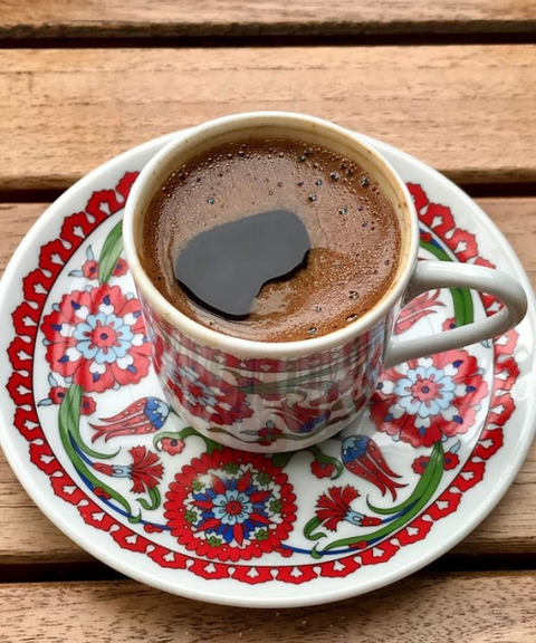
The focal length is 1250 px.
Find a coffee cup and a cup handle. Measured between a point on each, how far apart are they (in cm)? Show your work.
Coffee cup: pixel (310, 366), depth ≈ 26.8 cm
Cup handle: pixel (470, 330), depth ≈ 29.0 cm
Gap in the image plane ≈ 3.8 cm
Depth gap = 29.0 − 26.8 = 2.2 cm
Total distance = √(gap in the image plane² + depth gap²) = √(3.8² + 2.2²) = 4.4 cm
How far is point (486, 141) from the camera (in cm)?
35.6
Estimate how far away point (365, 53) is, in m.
0.371
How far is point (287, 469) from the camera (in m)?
0.296
